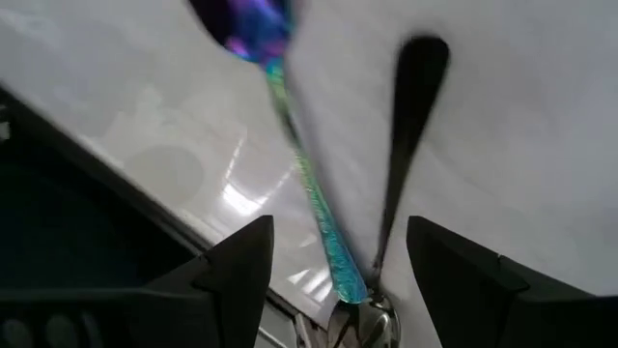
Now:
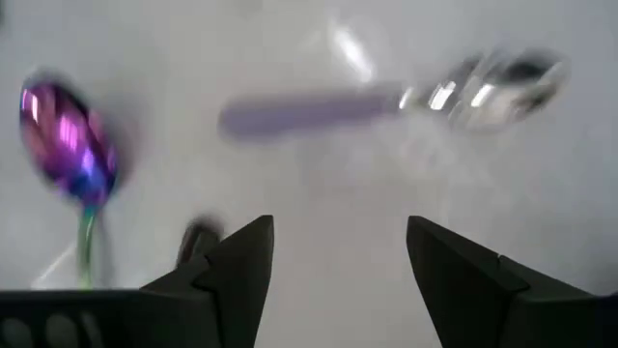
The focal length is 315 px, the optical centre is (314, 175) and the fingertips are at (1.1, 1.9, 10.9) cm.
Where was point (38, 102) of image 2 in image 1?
out of view
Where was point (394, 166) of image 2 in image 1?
out of view
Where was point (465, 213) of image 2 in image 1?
out of view
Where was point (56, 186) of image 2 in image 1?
[229, 47]
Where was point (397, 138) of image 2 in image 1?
out of view
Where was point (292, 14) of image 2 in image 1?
out of view
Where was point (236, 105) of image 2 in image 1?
out of view
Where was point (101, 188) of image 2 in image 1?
[279, 32]
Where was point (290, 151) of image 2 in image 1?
out of view
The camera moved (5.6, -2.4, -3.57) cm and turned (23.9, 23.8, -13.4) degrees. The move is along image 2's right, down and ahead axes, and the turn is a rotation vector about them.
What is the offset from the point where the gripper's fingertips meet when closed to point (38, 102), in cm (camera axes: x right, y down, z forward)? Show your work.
In image 1: out of view, so can't triangulate
Depth ≈ 13.7 cm
Right of the camera ≈ -12.2 cm
Down from the camera ≈ -3.2 cm
From the fingertips = (right, down, depth) - fingertips = (-12.2, -3.2, 13.7) - (1.1, 1.9, 10.9) = (-13.3, -5.1, 2.8) cm
If I closed now, would that point be between the fingertips? no
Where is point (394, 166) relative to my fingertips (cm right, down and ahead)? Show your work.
In image 1: out of view, so can't triangulate
Depth ≈ 16.4 cm
Right of the camera = (x - centre x) · depth / focal length = (394 - 314) · 16.4 / 315 = 4.2 cm
Down from the camera = (y - centre y) · depth / focal length = (166 - 175) · 16.4 / 315 = -0.5 cm
From the fingertips = (right, down, depth) - fingertips = (4.2, -0.5, 16.4) - (1.1, 1.9, 10.9) = (3.1, -2.4, 5.5) cm
If I closed now, would that point be between the fingertips? no
